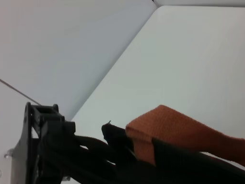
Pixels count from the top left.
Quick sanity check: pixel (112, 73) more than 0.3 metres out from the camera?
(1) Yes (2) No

(1)

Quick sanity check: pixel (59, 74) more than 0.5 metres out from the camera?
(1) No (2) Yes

(2)

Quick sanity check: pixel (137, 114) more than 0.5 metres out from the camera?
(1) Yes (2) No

(1)

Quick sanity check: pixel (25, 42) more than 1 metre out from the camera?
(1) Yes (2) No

(2)

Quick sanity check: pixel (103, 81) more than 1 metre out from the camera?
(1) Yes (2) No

(2)

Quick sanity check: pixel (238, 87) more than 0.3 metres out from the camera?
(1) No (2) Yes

(2)

